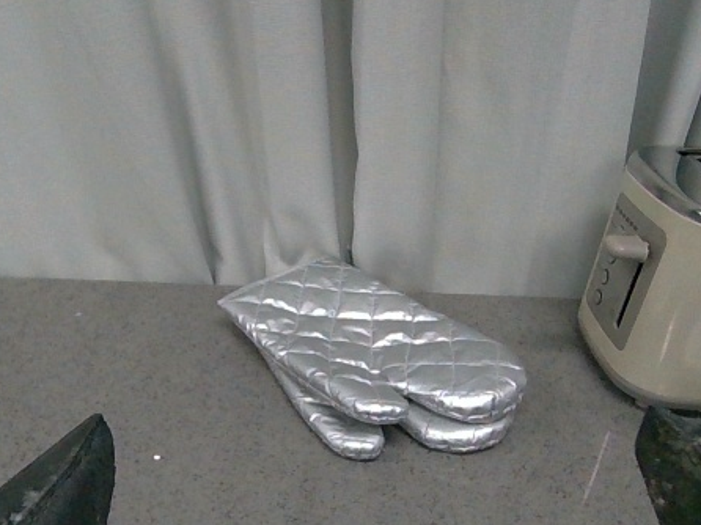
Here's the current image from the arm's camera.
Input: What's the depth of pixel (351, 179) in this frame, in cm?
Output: 64.9
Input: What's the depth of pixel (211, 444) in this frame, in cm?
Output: 47.8
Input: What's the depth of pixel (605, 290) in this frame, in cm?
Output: 57.5
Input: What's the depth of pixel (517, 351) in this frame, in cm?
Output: 61.8
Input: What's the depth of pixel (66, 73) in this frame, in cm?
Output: 58.6
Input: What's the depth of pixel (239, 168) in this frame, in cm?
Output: 64.8
